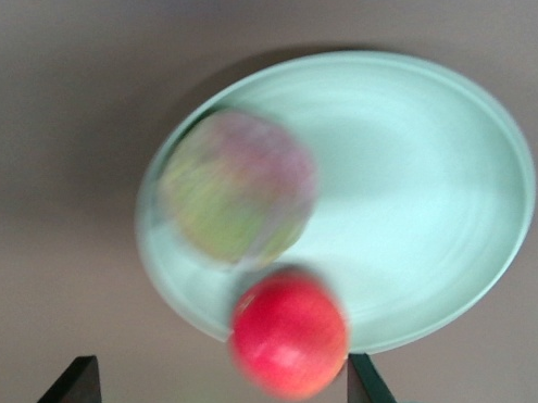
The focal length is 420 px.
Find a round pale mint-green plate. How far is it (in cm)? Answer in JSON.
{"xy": [418, 223], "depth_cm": 26.5}
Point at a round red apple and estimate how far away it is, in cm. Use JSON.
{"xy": [288, 338], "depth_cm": 25.4}
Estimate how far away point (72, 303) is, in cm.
33.2
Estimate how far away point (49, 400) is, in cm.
11.9
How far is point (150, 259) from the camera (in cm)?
26.4
